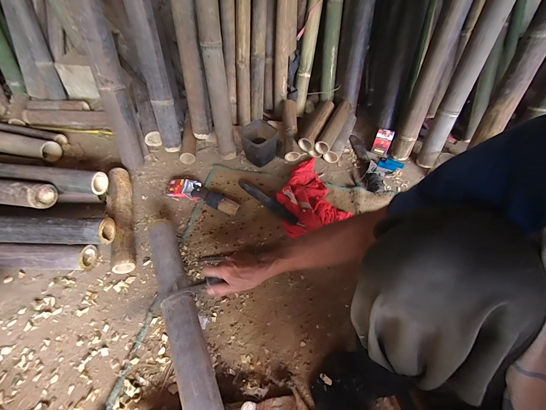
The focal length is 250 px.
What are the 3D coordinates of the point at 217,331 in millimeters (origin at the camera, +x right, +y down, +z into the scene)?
(-136, 307, 610)

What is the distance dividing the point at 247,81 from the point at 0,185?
80.2 centimetres

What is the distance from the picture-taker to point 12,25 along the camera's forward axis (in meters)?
0.945

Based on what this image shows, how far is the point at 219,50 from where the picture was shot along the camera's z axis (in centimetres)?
72.2

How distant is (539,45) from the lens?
676 mm

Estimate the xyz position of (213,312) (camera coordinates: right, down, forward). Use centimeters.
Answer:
(-15.1, 27.2, 63.6)

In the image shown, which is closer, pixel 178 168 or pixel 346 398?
pixel 346 398

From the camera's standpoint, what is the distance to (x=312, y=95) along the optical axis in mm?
1074

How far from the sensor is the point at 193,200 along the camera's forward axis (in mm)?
829

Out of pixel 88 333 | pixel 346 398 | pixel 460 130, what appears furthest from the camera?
pixel 460 130

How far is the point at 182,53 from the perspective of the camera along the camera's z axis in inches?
29.50

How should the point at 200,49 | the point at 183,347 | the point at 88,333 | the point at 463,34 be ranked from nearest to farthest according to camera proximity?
the point at 183,347
the point at 88,333
the point at 200,49
the point at 463,34

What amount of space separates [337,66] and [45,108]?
120.0 centimetres

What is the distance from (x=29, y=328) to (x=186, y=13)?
35.08 inches

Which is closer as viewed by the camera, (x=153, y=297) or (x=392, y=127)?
(x=153, y=297)

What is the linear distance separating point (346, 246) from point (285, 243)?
12.13 inches

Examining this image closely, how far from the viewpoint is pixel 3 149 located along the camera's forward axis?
87.0 cm

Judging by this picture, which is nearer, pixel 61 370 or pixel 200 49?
pixel 61 370

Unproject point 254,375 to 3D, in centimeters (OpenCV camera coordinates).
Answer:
(-4.0, 37.6, 55.5)

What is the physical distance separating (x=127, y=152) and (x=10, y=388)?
0.644 m

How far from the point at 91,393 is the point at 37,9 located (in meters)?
1.291

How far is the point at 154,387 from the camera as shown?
0.542 meters

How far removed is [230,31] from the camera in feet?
2.935
